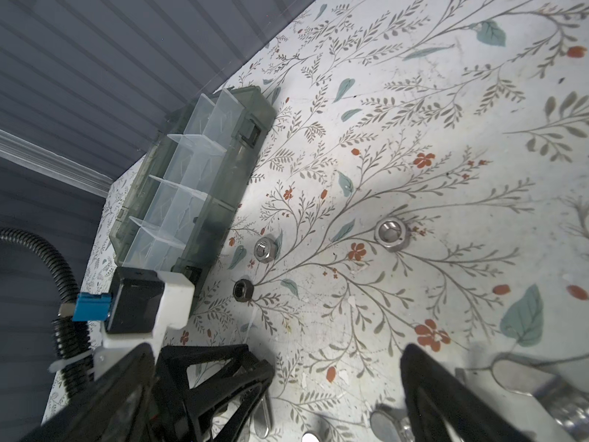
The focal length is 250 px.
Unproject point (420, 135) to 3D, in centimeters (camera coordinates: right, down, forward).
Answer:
(10.9, -7.0, 22.2)

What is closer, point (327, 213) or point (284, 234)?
point (327, 213)

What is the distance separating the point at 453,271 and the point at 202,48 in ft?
1.752

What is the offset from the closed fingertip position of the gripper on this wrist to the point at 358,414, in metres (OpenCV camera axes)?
(0.052, 0.081, 0.088)

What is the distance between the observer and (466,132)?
0.665ft

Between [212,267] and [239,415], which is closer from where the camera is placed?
[239,415]

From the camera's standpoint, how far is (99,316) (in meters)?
0.135

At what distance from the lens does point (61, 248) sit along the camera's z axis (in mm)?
635

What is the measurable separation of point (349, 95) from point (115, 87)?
52.5 cm

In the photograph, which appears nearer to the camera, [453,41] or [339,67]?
[453,41]

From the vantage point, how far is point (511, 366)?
0.488 ft

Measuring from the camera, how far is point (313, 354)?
0.214 meters

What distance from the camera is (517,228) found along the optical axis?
0.550 ft

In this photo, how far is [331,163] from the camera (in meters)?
0.268

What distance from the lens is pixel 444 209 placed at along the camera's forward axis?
19.4 centimetres

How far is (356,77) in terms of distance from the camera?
287 mm

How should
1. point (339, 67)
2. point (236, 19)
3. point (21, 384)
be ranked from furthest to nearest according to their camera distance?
point (21, 384), point (236, 19), point (339, 67)

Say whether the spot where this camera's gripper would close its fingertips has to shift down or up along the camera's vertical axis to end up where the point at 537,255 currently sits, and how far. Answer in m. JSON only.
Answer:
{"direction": "up", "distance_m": 0.029}

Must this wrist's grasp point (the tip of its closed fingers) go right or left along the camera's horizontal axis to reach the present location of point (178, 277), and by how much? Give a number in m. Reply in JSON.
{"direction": "left", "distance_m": 0.072}

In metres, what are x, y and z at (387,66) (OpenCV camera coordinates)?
(0.097, -0.154, 0.266)

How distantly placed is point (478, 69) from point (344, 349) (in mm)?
241

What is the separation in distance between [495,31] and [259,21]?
1.225 feet

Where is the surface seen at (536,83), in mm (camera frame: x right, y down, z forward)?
(171, -92, 187)

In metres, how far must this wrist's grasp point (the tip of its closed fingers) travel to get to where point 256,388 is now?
0.143

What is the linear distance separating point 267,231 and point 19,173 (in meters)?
0.771

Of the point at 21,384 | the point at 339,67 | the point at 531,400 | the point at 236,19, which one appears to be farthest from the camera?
the point at 21,384

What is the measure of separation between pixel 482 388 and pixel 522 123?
0.166 meters
